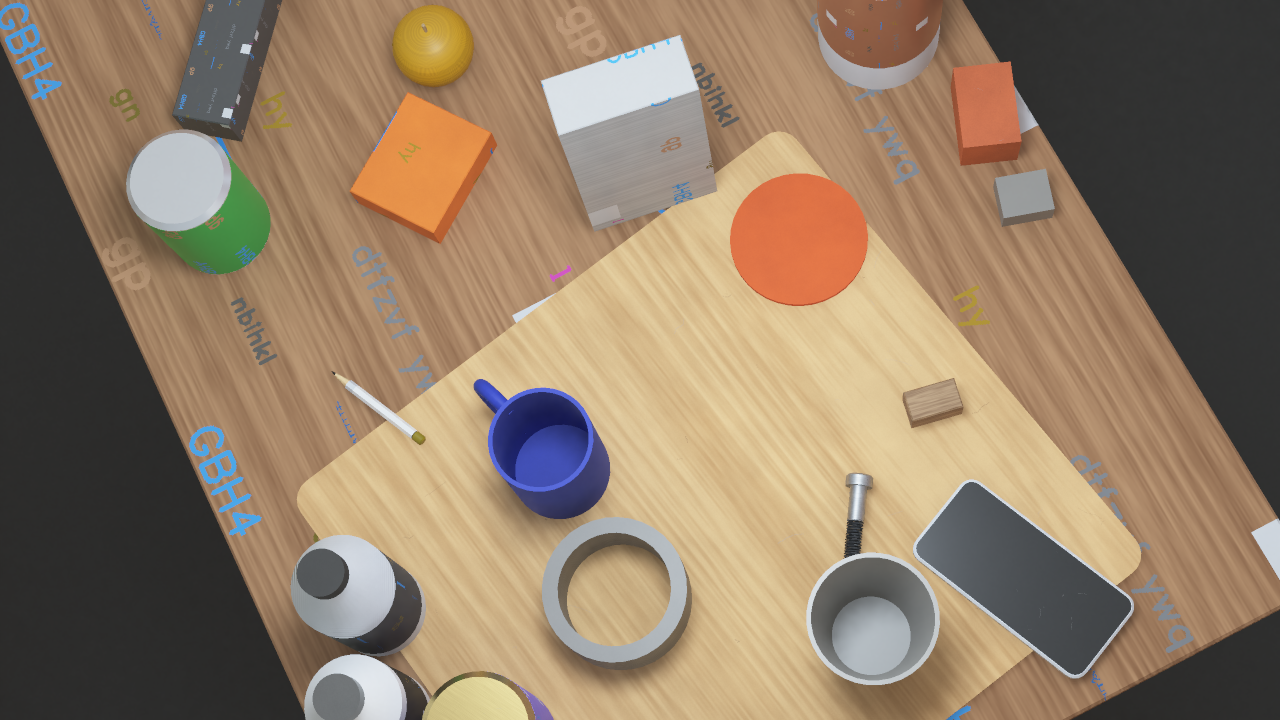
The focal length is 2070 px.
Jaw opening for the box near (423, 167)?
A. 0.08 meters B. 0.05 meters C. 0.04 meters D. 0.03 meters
A
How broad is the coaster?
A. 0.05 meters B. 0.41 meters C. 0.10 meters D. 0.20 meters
C
